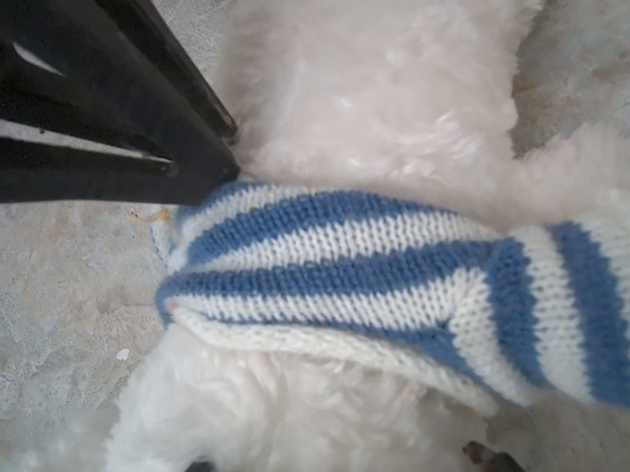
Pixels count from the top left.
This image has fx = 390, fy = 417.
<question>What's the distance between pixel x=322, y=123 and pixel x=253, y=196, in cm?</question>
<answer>2.6cm</answer>
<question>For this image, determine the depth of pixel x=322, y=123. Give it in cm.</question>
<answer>10.4cm</answer>
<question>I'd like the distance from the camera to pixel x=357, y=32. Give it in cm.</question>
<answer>11.1cm</answer>
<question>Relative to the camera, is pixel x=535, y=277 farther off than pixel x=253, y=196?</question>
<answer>nope</answer>
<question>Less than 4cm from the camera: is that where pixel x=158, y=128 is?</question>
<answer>nope</answer>
